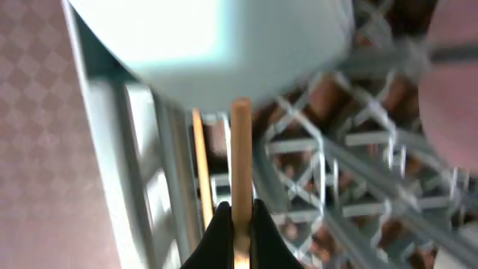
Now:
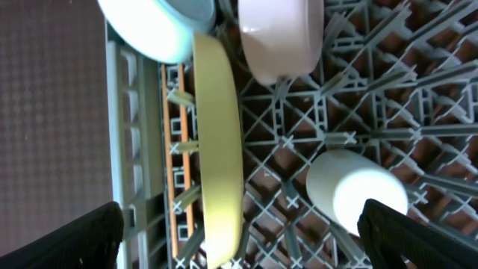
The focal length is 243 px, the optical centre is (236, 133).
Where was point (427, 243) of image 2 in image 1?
on the gripper
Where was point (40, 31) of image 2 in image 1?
out of view
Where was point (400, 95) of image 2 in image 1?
out of view
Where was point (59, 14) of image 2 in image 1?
out of view
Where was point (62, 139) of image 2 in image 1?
out of view
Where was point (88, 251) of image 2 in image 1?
on the gripper
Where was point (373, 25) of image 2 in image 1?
out of view
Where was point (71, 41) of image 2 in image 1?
out of view
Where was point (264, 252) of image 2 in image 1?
out of view
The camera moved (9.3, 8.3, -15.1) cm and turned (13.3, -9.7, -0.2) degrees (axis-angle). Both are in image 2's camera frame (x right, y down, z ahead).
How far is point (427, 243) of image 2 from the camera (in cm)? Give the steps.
Match in image 1: it moves with the camera, so can't triangulate
Estimated depth ≈ 6.2 cm
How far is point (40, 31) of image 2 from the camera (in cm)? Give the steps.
Match in image 1: out of view, so can't triangulate
Estimated depth ≈ 34.9 cm
